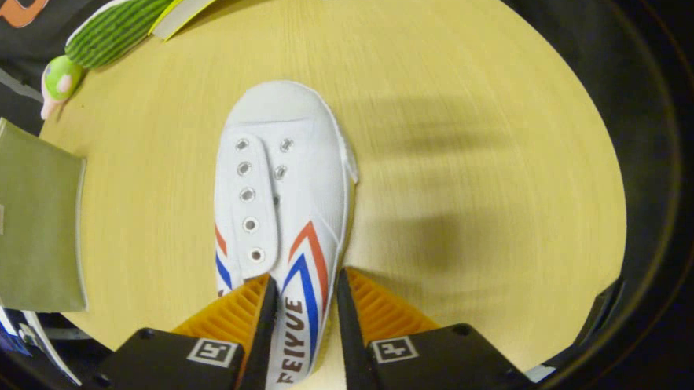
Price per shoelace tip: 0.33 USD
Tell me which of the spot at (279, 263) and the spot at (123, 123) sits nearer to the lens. the spot at (279, 263)
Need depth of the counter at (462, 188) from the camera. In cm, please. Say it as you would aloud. sixteen centimetres
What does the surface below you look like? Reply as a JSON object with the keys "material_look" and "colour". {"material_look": "wood", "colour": "light yellow"}
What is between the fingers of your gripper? A white shoe is between my gripper's fingers.
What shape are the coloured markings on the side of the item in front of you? They are pointed, V-shaped stripes.
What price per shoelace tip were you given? The price given is 0.33 USD per shoelace tip.
